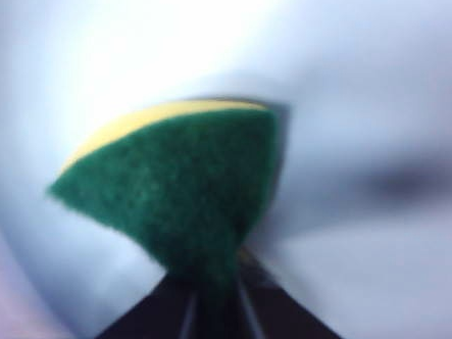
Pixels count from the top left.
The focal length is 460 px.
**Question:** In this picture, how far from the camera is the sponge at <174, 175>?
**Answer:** 12.8 centimeters

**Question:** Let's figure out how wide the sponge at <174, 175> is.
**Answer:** 5.8 centimeters

